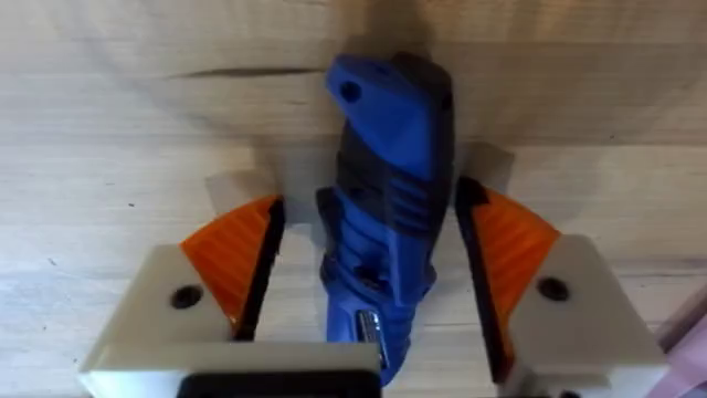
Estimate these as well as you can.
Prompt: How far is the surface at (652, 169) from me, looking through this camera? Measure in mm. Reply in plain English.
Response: 185 mm, roughly.

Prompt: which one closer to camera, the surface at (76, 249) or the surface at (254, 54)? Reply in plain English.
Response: The nearer one is the surface at (254, 54).

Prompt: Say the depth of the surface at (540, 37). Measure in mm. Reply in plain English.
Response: The camera is 143 mm from the surface at (540, 37).

